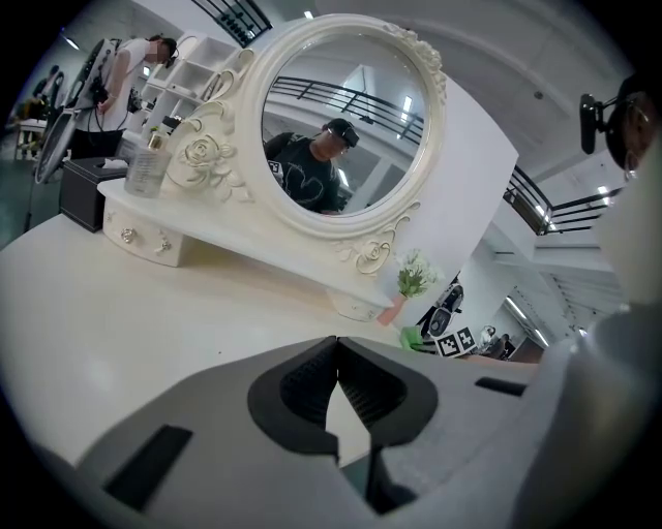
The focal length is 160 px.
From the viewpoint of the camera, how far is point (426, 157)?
0.403 meters

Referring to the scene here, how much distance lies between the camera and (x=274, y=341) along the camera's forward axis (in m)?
0.231

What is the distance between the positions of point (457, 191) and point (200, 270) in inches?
34.39

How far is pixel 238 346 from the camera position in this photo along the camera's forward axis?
183mm

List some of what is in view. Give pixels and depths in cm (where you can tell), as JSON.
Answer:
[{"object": "vase", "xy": [391, 309], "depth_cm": 51.9}, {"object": "cloth", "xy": [411, 338], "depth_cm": 46.9}, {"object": "ornate cream oval mirror", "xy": [347, 113]}]

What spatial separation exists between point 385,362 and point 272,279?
1.170ft

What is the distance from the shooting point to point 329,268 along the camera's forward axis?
456 millimetres

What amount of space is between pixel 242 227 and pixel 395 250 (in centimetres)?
46.6

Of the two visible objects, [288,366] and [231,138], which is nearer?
[288,366]

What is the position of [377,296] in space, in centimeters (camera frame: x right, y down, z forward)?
(13.9, 10.9, 48.4)

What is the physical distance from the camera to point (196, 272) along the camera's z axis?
23.1 cm

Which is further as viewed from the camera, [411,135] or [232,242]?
[411,135]

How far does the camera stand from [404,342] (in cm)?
48.1

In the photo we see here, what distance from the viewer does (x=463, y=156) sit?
1.509 ft

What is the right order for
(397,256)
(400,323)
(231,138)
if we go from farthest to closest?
(400,323) → (397,256) → (231,138)

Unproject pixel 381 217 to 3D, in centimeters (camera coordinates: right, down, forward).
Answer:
(14.0, -13.1, 43.8)

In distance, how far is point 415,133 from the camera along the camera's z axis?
2.435 m

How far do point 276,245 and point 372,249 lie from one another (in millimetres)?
280
